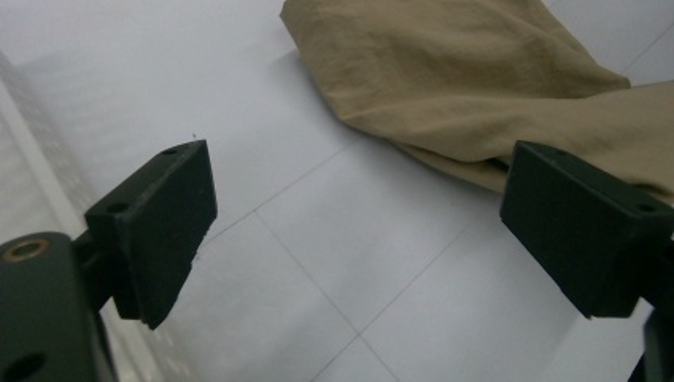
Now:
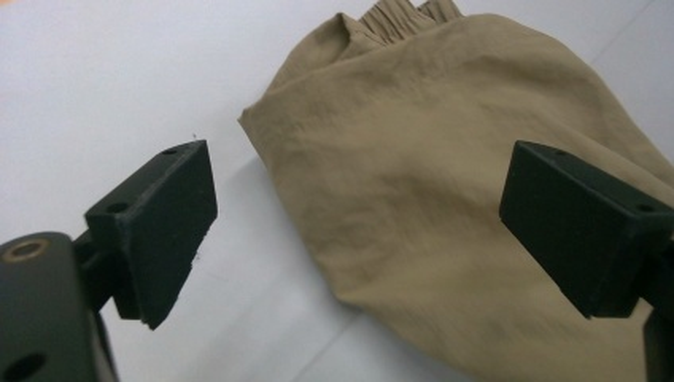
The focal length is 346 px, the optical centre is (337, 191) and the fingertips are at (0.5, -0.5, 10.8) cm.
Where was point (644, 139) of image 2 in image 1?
[559, 25]
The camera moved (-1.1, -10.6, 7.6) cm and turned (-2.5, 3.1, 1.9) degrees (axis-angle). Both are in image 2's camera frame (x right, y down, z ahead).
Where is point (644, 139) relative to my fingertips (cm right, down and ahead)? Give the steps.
Same point in image 1: (559, 25)
Lens distortion: small
Without the rotation = (559, 25) rotated by (2.5, -3.1, -1.9) degrees = (532, 5)
Shift in y = 5 - 139 = -134 px
Pixels from centre = 5 - 191 = -186 px
Depth = (focal length * move down - pixels from centre * move ahead) / shift = (346 * (-10.6) - (-186) * 7.6) / (-134) = (-3667.6 - (-1413.6)) / (-134) = -2254 / (-134) = 16.8 cm
Right of the camera ~ 15.1 cm
Down from the camera ~ -2.6 cm
From the fingertips = (right, down, depth) - fingertips = (15.1, -2.6, 16.8) - (0.5, -0.5, 10.8) = (14.6, -2.1, 6.0) cm
If I closed now, would that point be between the fingertips? no
